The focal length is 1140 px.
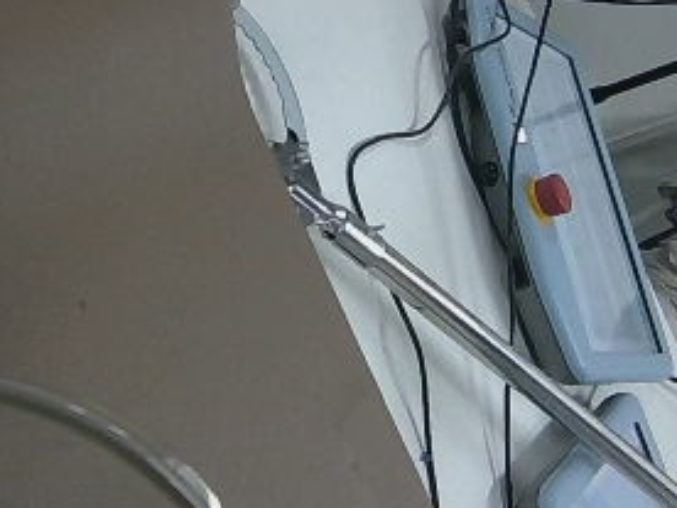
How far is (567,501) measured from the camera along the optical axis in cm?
69.2

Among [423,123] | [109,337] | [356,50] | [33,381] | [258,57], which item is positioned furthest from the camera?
[423,123]

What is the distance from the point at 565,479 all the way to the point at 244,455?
41.8 cm

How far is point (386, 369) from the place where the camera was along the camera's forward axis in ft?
2.04

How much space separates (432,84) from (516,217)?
4.18 inches

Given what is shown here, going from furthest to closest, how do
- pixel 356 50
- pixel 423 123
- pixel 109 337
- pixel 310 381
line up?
1. pixel 423 123
2. pixel 356 50
3. pixel 310 381
4. pixel 109 337

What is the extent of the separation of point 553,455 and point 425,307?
17.7 cm

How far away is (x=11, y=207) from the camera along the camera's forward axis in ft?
0.90

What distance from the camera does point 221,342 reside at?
1.083ft

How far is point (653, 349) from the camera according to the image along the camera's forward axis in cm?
91.8

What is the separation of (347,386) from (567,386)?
18.14 inches

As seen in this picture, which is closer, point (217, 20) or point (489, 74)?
point (217, 20)

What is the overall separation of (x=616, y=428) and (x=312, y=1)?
35.7 centimetres

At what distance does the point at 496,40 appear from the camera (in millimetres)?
809

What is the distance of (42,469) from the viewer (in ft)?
0.86

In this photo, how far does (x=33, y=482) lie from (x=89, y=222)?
0.233 feet

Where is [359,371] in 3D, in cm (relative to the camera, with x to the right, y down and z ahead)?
(0.7, 3.9, 38.6)

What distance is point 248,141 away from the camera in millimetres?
369

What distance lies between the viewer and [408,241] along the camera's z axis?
0.69 meters

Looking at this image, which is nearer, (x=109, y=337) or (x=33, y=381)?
(x=33, y=381)

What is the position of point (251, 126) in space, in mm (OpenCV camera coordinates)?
(-29, -42, 373)

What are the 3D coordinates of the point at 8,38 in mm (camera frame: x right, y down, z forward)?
(-86, -56, 289)

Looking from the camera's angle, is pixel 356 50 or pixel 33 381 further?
pixel 356 50
